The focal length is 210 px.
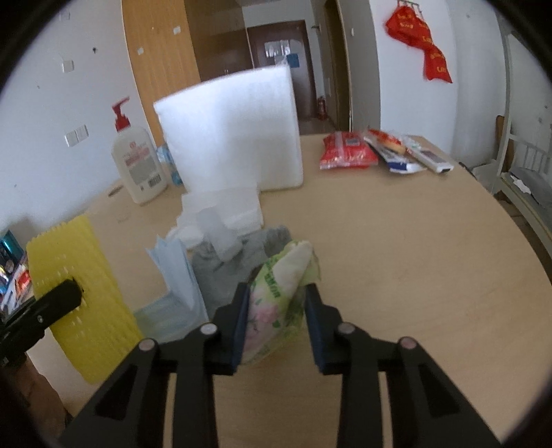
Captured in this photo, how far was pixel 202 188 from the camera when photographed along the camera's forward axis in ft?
0.927

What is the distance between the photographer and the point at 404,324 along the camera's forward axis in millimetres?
124

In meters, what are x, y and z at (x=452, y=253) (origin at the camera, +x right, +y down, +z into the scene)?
(0.177, 0.019, 0.157)

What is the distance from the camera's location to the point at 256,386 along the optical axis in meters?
0.112

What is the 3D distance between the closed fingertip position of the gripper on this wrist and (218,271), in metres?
0.071

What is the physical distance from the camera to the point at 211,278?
0.573 ft

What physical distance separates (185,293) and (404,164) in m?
0.319

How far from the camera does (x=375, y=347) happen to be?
67mm

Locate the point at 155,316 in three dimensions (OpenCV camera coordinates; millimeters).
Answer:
(-87, 59, 126)

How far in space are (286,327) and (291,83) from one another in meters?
0.230

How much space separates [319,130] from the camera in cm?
286.0

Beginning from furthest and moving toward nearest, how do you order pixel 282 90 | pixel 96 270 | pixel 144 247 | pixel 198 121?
pixel 144 247, pixel 198 121, pixel 282 90, pixel 96 270

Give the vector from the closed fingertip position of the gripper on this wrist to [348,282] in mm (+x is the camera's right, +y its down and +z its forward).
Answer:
(57, 2, 33)

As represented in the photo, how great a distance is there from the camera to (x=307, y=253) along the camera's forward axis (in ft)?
0.385

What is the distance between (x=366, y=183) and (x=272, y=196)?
0.130 m

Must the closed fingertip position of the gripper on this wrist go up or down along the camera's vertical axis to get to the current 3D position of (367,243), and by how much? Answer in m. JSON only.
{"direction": "up", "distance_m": 0.028}

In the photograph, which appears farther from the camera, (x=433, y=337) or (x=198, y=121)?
(x=198, y=121)

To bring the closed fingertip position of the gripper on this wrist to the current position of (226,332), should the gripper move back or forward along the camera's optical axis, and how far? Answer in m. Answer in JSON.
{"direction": "back", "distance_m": 0.052}

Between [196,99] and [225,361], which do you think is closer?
[225,361]

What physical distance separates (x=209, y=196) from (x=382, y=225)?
219 mm

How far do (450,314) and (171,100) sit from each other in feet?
1.162

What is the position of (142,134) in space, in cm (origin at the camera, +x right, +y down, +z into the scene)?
(-23.4, -17.3, 28.4)

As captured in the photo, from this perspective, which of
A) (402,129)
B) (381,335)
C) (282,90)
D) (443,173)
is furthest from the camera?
(402,129)

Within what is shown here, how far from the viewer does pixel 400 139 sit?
0.329 metres

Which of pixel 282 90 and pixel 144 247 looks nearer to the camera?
pixel 282 90

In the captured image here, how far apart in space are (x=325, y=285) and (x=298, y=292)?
2.41 inches

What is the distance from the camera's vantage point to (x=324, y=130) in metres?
2.825
